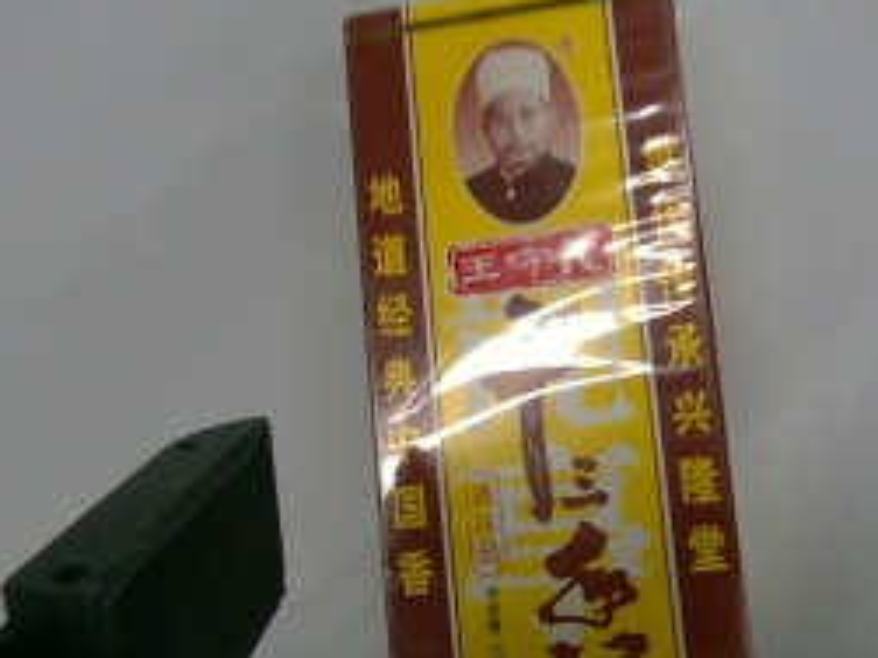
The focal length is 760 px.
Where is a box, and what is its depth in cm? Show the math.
Location: (561, 540)
Edge pixels: (368, 350), (706, 322)
Size in the image = √((706 − 368)² + (350 − 322)²) = 339 px
Real size ≈ 5.7 cm
Depth = focal length × real size ÷ size in the image = 760 × 5.7 ÷ 339 = 12.8 cm
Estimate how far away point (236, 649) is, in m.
0.084
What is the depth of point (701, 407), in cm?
12.3
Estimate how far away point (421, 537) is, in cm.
12.7
